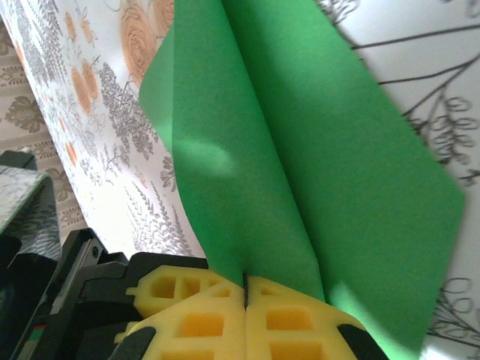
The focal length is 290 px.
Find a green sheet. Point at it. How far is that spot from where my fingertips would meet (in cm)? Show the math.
Where the fingertips would meet: at (245, 291), depth ≈ 9.3 cm
Green sheet: at (290, 142), depth ≈ 8.3 cm
Ahead = object depth − fingertip depth = 8.3 − 9.3 = -1.0 cm
Right of the fingertips ≈ 1.3 cm
Down from the fingertips ≈ -4.6 cm
Distance = √(ahead² + right² + down²) = √((-1.0)² + 1.3² + (-4.6)²) = 4.9 cm
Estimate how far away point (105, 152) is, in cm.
26.6
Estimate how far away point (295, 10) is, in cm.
7.0
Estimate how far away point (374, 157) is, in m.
0.07
